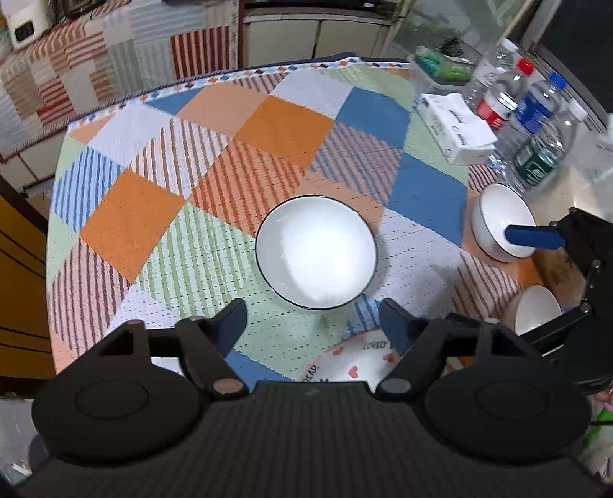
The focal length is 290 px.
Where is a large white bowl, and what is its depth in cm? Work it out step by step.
Position in the image: (316, 249)
Edge pixels: (255, 252), (376, 252)
Size in the image = 376 − 255 = 121 px
Physical size ≈ 12.1 cm
Depth = focal length × physical size / size in the image = 290 × 12.1 / 121 = 29.0 cm
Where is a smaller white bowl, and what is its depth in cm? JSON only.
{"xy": [499, 208], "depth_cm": 35.9}
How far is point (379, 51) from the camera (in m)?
1.27
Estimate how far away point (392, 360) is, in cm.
26.1
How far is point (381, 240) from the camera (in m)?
0.35
